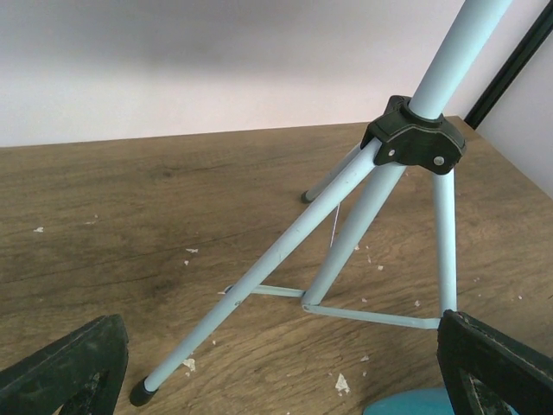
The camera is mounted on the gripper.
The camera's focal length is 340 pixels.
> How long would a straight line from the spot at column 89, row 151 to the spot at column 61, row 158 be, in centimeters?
Approximately 3.8 centimeters.
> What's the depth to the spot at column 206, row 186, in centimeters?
Approximately 51.5 centimeters.
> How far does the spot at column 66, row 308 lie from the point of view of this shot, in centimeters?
Around 35.7 centimeters.
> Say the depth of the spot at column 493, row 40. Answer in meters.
Close to 0.703 meters.
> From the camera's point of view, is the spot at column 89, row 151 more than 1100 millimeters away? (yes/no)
No.
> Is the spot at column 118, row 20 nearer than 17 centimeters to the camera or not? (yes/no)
No.
